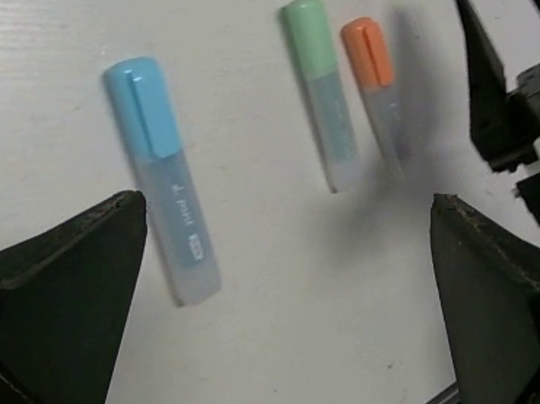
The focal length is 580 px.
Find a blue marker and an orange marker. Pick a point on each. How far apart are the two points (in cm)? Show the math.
Blue marker: at (136, 85), depth: about 24.7 cm
Orange marker: at (364, 37), depth: about 36.4 cm
Gap across the image: about 11.8 cm
Depth gap = 36.4 - 24.7 = 11.7 cm
Total distance = sqrt(gap across the image^2 + depth gap^2) = sqrt(11.8^2 + 11.7^2) = 16.6 cm
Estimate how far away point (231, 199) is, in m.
0.301
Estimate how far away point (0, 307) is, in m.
0.081
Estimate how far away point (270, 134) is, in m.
0.322
